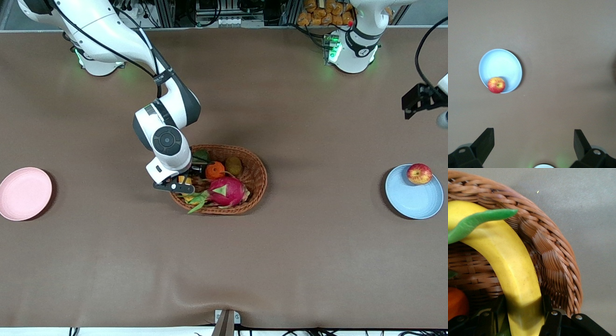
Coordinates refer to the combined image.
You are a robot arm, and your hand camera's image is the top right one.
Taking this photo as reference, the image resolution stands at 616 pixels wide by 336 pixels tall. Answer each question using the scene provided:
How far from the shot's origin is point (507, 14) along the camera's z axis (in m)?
0.59

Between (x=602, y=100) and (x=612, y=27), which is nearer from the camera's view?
(x=612, y=27)

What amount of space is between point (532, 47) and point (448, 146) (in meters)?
0.72

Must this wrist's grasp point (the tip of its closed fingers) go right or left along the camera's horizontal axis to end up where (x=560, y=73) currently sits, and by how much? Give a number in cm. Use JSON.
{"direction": "right", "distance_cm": 12.3}

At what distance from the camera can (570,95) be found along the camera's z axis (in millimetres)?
612

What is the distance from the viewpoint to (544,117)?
65.5 cm

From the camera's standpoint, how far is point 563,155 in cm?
68.0

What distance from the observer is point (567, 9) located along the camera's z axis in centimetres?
54.3

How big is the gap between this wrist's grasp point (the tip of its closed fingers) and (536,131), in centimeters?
54.3

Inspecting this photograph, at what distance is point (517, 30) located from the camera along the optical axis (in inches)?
23.38

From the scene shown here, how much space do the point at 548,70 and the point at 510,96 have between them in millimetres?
218

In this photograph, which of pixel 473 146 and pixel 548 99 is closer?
pixel 473 146

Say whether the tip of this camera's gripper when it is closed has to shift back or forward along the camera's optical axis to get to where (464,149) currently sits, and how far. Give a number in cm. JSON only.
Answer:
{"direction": "back", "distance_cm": 5.2}

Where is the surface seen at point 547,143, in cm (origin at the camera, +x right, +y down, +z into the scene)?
(7.8, 30.2, 68.1)

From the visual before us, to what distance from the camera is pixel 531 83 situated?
0.63 m

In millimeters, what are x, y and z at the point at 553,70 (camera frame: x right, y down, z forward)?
(97, -59, 603)

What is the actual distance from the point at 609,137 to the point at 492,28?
0.74m

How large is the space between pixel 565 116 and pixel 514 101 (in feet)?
0.85

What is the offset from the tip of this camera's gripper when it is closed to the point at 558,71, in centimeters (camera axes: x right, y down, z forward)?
(11.5, -12.0, 43.6)

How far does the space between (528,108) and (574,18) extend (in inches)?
17.49

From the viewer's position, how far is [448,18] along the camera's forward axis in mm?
636

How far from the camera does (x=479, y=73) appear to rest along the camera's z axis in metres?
0.64

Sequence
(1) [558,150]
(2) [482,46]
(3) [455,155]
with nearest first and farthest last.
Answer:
(3) [455,155]
(2) [482,46]
(1) [558,150]

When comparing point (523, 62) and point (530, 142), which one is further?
point (530, 142)

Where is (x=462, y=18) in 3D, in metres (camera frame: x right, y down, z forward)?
(-0.308, -0.287, 0.626)

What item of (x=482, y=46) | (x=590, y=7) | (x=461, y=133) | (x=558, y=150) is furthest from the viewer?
(x=461, y=133)

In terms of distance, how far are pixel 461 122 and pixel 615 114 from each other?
2.529ft
